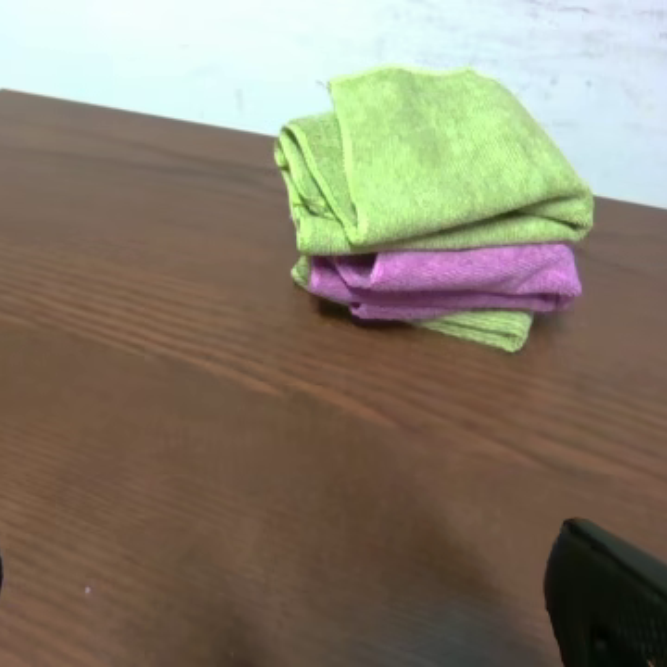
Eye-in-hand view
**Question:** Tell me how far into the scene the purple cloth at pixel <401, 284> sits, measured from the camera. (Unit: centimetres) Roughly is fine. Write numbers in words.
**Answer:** Thirty-two centimetres

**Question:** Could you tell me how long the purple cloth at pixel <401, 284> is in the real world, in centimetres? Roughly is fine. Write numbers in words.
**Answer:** Fifteen centimetres

